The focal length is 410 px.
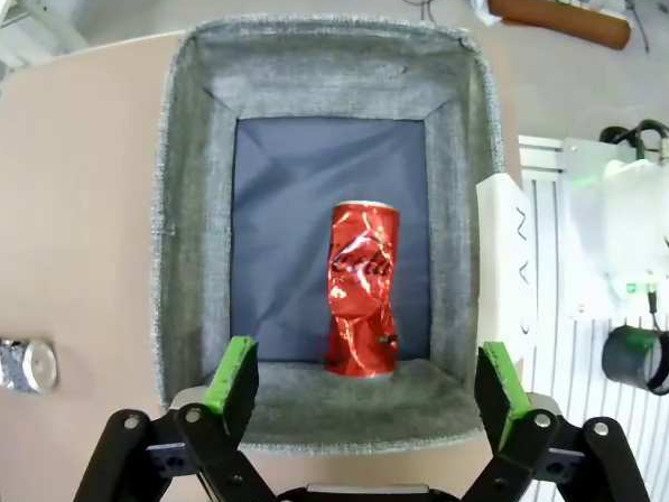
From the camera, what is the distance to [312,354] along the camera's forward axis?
1.051ft

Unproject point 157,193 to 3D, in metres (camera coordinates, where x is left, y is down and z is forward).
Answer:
(0.108, -0.035, 0.232)

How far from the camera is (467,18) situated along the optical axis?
1137 mm

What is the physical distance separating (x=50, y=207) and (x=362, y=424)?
36.4cm

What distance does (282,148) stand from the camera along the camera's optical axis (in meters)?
0.337

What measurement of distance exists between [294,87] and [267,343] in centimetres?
21.3

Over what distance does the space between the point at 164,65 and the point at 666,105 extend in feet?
5.685

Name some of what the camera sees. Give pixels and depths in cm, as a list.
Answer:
- red can (362, 287): 27.4 cm
- CAN basket (195, 221): 29.4 cm

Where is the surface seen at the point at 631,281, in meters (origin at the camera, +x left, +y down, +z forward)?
(-0.379, 0.040, 0.422)

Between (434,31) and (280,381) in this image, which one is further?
(280,381)

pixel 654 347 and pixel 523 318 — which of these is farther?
pixel 654 347

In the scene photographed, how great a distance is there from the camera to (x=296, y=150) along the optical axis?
0.337m

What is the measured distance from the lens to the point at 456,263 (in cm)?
31.6

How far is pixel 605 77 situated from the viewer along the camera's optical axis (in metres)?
1.170

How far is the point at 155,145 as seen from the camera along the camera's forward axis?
35.0cm

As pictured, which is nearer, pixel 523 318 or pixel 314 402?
pixel 523 318

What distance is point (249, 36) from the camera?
0.262 m

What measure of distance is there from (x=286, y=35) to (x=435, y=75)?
12.8 centimetres
